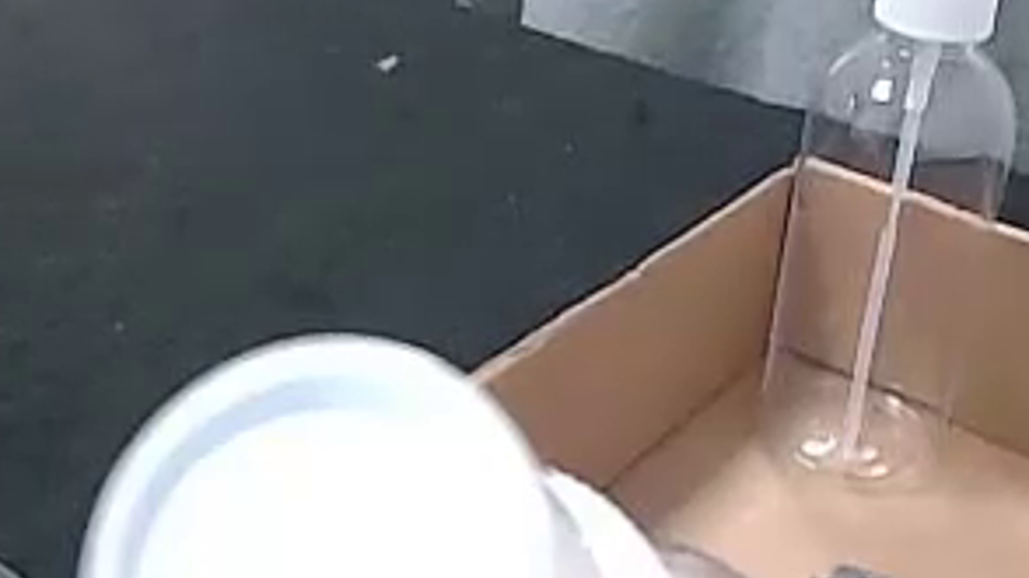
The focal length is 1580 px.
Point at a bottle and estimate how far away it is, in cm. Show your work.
Location: (908, 131)
Edge pixels: (810, 113), (1008, 159)
Size in the image = √((1008 − 810)² + (159 − 113)²) = 203 px
Physical size ≈ 3.9 cm
Depth = focal length × physical size / size in the image = 1580 × 3.9 / 203 = 30.4 cm
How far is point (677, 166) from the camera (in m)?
0.45
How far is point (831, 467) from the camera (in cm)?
34.4
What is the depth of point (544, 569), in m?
0.08
